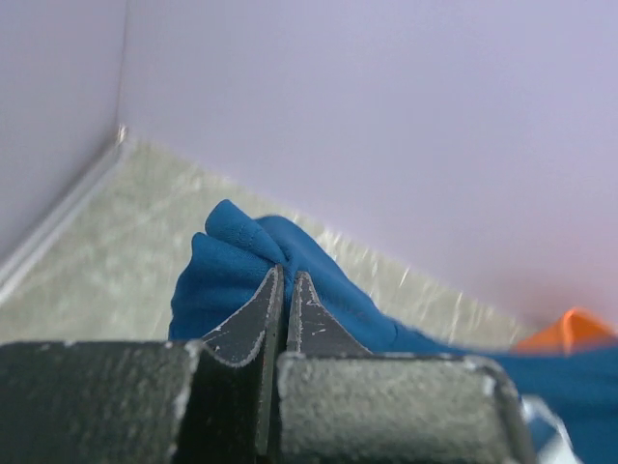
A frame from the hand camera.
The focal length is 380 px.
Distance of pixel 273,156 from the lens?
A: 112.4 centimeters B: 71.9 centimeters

B

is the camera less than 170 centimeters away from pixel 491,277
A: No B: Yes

B

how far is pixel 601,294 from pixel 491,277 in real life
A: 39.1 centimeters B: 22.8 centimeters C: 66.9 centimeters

B

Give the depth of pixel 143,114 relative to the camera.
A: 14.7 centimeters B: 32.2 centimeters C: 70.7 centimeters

C

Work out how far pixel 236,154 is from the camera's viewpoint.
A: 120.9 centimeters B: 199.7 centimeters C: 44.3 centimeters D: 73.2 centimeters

D

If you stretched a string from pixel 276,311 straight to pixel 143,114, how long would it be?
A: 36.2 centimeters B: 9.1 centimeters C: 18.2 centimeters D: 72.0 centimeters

D

